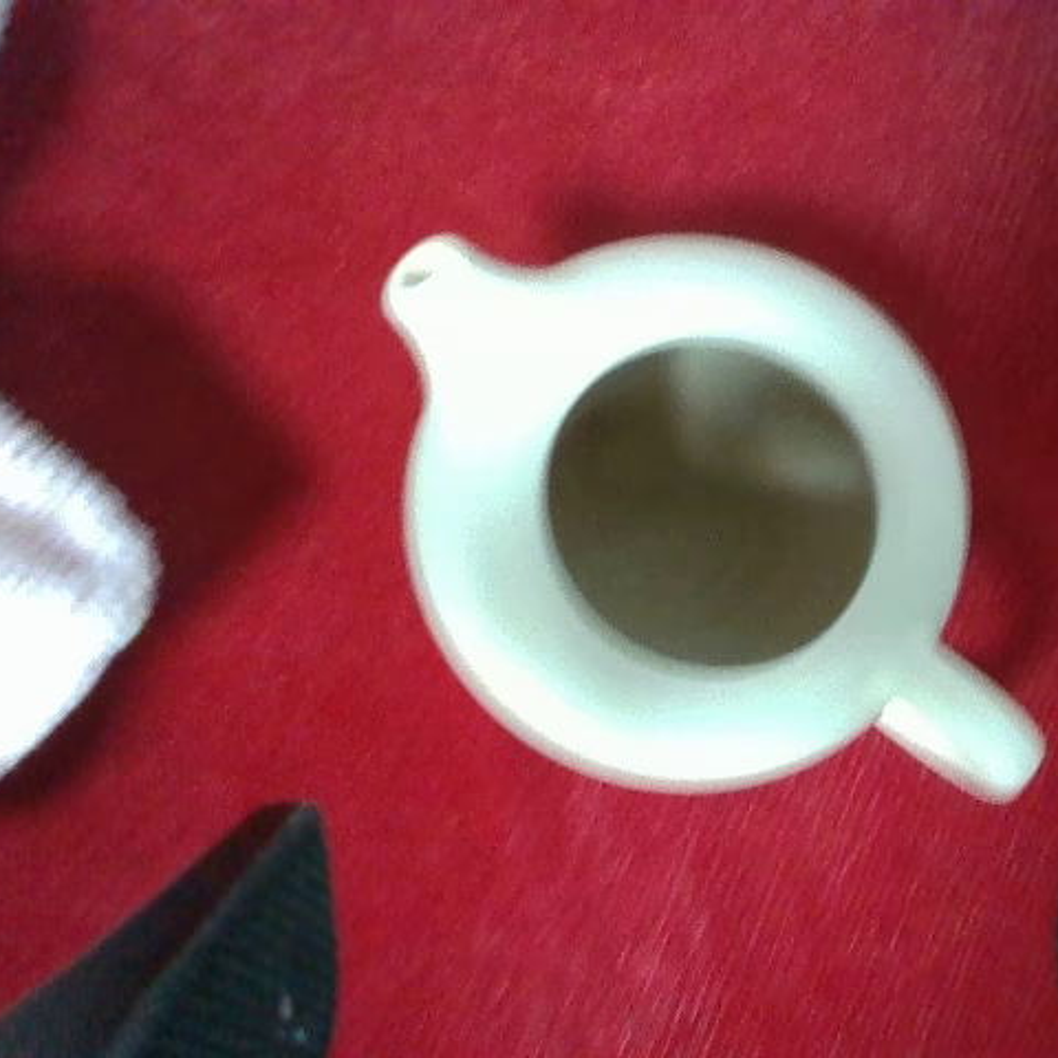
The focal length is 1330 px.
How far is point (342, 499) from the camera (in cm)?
23.2
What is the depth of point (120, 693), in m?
0.230
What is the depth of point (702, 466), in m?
0.235
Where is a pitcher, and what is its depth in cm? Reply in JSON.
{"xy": [490, 563], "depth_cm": 18.3}
